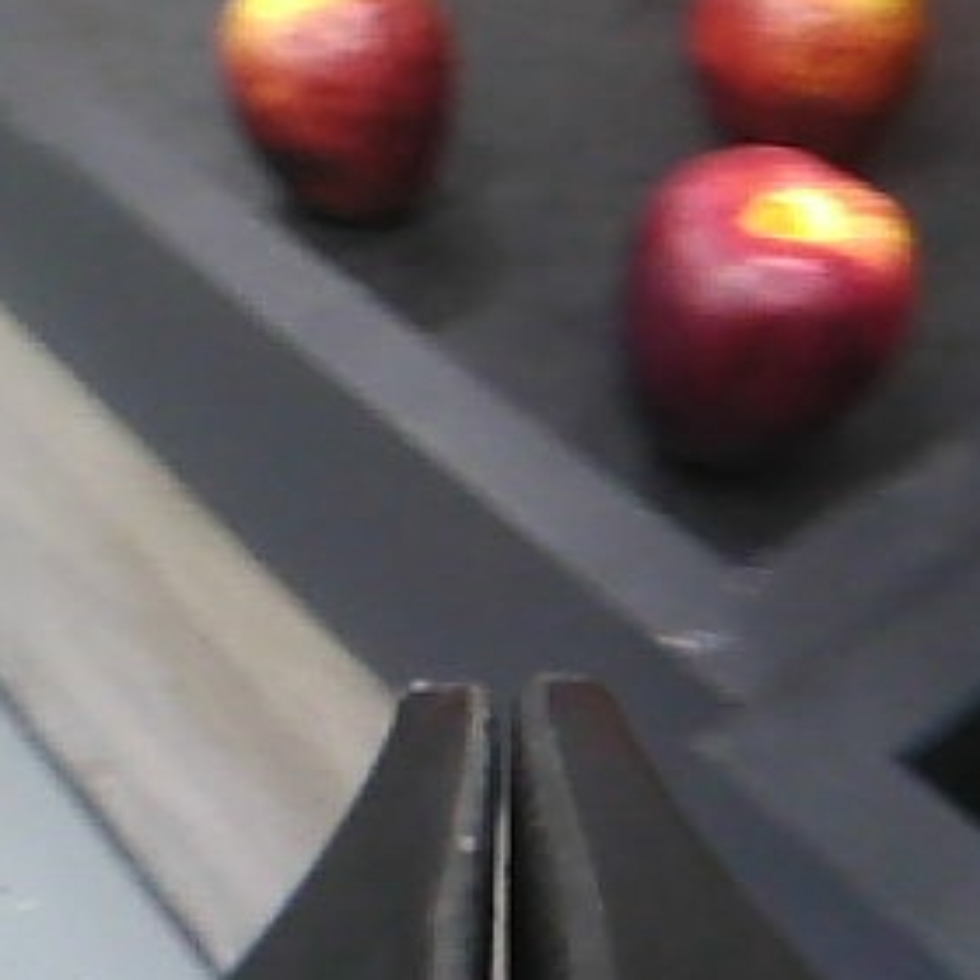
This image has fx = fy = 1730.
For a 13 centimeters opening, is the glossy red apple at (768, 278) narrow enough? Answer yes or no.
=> Yes
